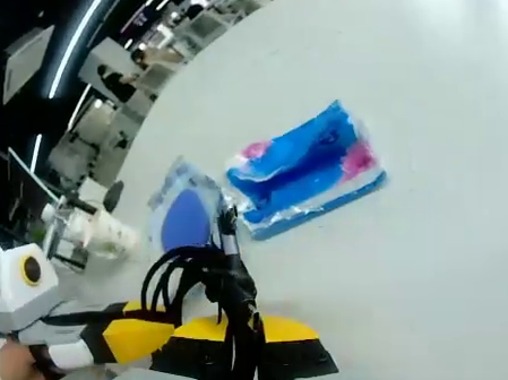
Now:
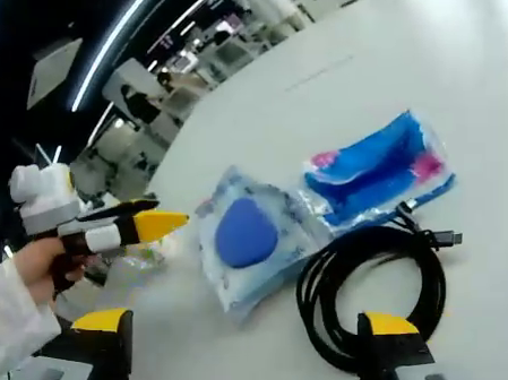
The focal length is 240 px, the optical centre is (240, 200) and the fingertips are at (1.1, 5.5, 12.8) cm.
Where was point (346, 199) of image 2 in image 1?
[270, 196]
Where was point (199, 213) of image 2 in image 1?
[151, 204]
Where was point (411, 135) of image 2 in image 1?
[339, 126]
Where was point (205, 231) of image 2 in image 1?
[155, 222]
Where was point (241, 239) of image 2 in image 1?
[182, 232]
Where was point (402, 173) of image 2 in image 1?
[331, 167]
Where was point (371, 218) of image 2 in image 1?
[289, 218]
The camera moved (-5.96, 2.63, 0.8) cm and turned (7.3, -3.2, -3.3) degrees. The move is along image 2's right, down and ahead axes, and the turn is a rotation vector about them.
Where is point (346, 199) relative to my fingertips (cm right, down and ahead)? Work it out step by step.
Match in image 1: (270, 196)
Lens distortion: too large to triangulate
Depth ≈ 20.5 cm
Right of the camera ≈ 9.8 cm
Down from the camera ≈ -0.1 cm
From the fingertips = (right, down, depth) − fingertips = (9.8, -0.1, 20.5) − (1.1, 5.5, 12.8) = (8.7, -5.6, 7.7) cm
Is that point where the fingertips would close? no
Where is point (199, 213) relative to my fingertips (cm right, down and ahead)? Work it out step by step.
Match in image 1: (151, 204)
Lens distortion: too large to triangulate
Depth ≈ 36.6 cm
Right of the camera = (x − centre x) × depth ÷ focal length = (199 − 240) × 36.6 ÷ 240 = -6.3 cm
Down from the camera = (y − centre y) × depth ÷ focal length = (213 − 200) × 36.6 ÷ 240 = 2.0 cm
From the fingertips = (right, down, depth) − fingertips = (-6.3, 2.0, 36.6) − (1.1, 5.5, 12.8) = (-7.4, -3.5, 23.8) cm
Is that point where the fingertips would close? no
